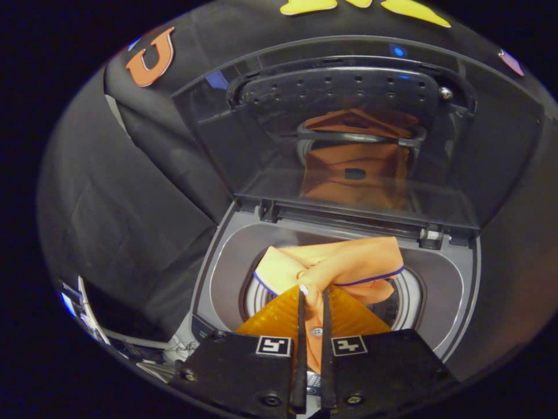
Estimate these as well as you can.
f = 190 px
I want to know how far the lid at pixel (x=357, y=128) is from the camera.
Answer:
0.12m.
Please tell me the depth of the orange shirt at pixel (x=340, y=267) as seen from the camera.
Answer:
0.13m.
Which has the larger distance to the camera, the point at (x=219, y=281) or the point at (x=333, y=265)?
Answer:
The point at (x=219, y=281).
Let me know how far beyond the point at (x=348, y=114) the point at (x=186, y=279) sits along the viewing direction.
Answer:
0.83m.
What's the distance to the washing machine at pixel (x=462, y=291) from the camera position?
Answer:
0.10m.
